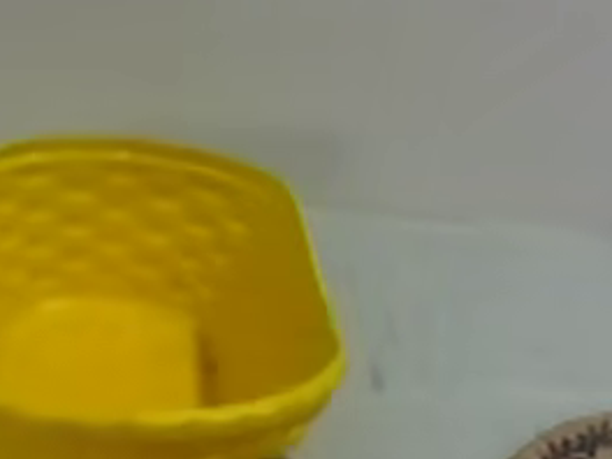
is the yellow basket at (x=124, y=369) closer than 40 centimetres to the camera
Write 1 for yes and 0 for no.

0

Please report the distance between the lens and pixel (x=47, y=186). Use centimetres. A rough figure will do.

Approximately 51 centimetres

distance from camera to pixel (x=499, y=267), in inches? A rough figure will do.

Approximately 28 inches

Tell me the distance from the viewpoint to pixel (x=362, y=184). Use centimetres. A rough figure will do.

Approximately 72 centimetres

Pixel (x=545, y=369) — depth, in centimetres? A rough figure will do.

Approximately 61 centimetres

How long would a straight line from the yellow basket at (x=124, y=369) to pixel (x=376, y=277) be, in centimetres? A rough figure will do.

Approximately 22 centimetres

